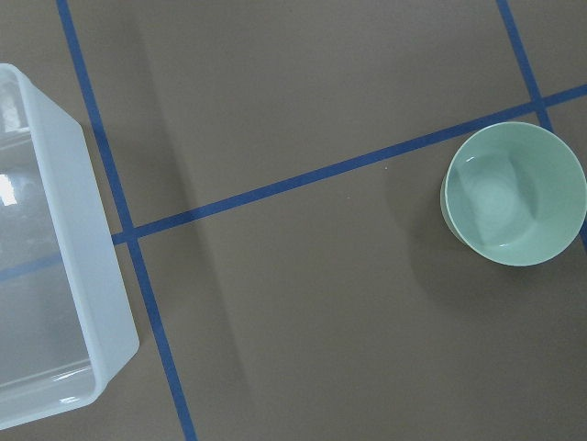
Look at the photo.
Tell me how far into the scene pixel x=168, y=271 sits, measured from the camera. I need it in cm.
about 38.7 cm
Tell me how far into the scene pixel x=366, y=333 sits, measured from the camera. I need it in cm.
about 38.5 cm
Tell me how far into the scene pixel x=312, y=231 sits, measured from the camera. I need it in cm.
about 39.0 cm
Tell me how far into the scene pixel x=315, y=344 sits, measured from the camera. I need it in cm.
about 38.4 cm
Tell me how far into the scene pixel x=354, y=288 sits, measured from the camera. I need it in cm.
about 38.8 cm
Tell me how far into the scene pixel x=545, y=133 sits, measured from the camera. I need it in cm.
about 35.9 cm
